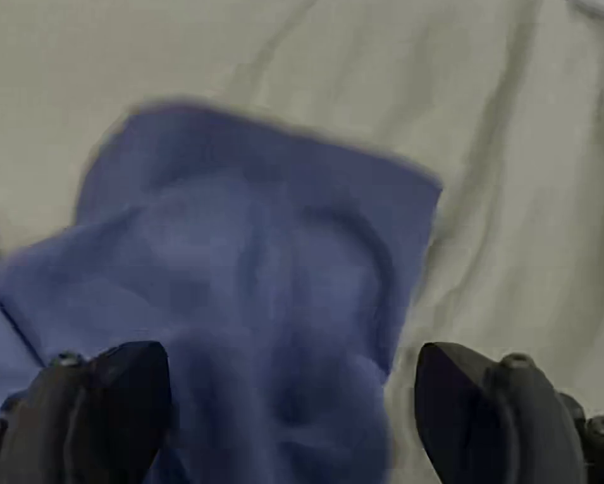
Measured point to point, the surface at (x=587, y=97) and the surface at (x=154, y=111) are 237 millimetres apart.
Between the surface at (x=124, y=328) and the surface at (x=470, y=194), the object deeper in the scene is the surface at (x=124, y=328).
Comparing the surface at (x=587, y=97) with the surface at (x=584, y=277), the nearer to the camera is the surface at (x=584, y=277).
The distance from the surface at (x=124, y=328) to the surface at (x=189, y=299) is 40 millimetres.
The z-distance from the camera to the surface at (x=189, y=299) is 171 millimetres.
